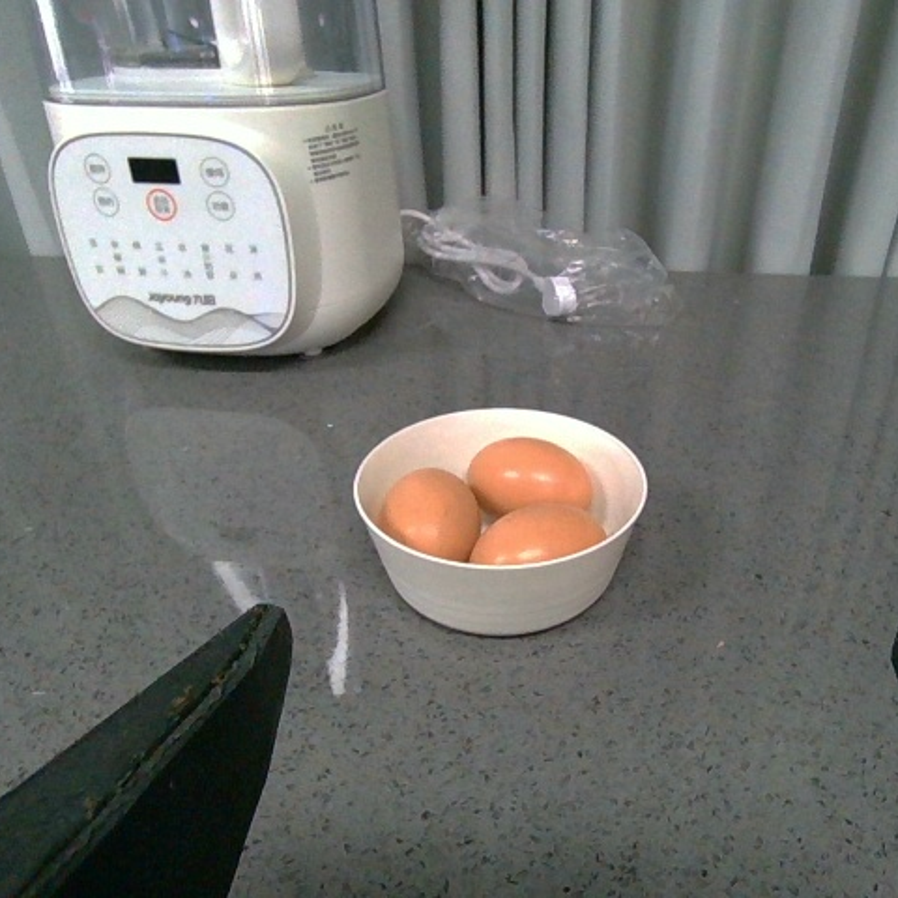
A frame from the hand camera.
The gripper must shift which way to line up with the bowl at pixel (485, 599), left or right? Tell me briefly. The bowl at pixel (485, 599)? left.
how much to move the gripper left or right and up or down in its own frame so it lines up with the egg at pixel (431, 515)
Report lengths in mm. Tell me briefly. The gripper should go 42 millimetres left and 96 millimetres down.
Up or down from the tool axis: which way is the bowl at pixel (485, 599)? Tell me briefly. Go down.
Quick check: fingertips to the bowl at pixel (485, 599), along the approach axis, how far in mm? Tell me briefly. It's 131 millimetres.
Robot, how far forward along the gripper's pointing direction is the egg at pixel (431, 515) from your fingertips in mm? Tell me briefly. 167 millimetres along the approach axis.
